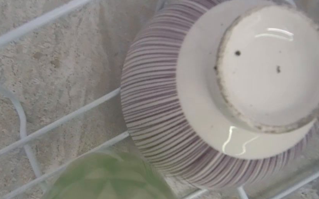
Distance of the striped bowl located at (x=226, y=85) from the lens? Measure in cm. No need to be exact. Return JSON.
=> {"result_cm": 11}
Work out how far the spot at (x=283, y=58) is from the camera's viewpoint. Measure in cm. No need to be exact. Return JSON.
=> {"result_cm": 12}
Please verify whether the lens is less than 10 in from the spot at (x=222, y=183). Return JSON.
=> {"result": true}
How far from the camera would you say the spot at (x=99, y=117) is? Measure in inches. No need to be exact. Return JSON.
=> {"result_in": 7}
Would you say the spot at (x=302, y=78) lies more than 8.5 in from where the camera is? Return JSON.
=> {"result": false}
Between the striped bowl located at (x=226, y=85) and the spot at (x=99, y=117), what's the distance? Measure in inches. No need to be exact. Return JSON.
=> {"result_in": 4}
